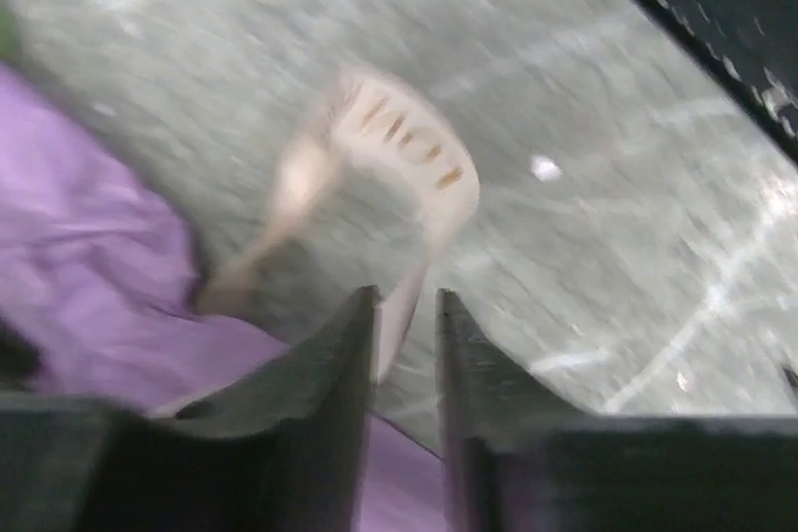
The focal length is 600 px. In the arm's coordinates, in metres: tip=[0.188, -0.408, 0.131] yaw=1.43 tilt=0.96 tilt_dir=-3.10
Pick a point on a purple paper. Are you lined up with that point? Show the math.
Purple paper: at (57, 237)
Spot straight below the gripper: (480, 287)
Offset right in the image ≈ -0.166 m
Offset up in the image ≈ 0.019 m
Image right, in the arm's axes = (cos(yaw), sin(yaw)) = (cos(1.43), sin(1.43)) = (0.140, 0.990)
Image up, in the arm's axes = (-sin(yaw), cos(yaw)) = (-0.990, 0.140)
Move = offset right × image right + offset up × image up = -0.166 × (0.140, 0.990) + 0.019 × (-0.990, 0.140) = (-0.042, -0.162) m
New position = tip + move = (0.188, -0.408) + (-0.042, -0.162) = (0.146, -0.570) m
Length of the move = √((-0.042)² + (-0.162)²) = 0.167 m
Lined up (within 0.02 m)? 0.167 ≥ 0.02, so no
